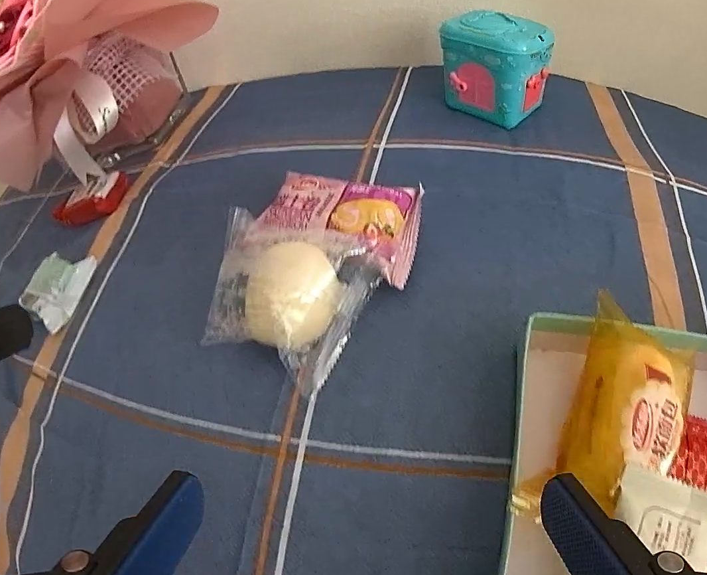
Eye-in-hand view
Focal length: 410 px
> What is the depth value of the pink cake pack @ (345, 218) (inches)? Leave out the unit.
9.0
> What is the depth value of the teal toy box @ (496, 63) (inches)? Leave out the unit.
10.4
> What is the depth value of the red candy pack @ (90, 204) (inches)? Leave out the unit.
12.9
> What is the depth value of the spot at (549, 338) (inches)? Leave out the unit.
7.3
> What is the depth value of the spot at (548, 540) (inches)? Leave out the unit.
5.6
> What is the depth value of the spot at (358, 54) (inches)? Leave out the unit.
15.8
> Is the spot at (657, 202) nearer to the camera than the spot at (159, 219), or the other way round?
spot at (657, 202)
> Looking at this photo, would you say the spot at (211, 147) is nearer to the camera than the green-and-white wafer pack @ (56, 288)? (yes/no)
No
